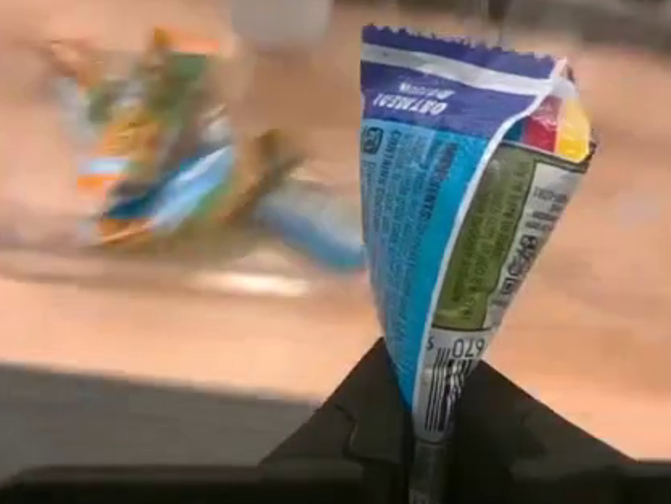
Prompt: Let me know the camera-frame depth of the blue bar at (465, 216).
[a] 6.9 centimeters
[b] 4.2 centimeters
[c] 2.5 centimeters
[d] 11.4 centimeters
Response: [a]

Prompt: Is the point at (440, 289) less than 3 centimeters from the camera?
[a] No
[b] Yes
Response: [a]

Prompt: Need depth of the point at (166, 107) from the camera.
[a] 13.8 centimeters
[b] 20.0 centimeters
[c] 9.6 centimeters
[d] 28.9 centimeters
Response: [d]

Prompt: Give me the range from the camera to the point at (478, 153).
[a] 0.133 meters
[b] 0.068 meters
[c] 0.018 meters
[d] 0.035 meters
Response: [b]

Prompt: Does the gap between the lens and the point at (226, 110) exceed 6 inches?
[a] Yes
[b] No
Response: [a]

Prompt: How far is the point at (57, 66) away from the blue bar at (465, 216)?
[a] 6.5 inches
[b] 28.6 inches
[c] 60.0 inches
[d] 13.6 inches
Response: [d]

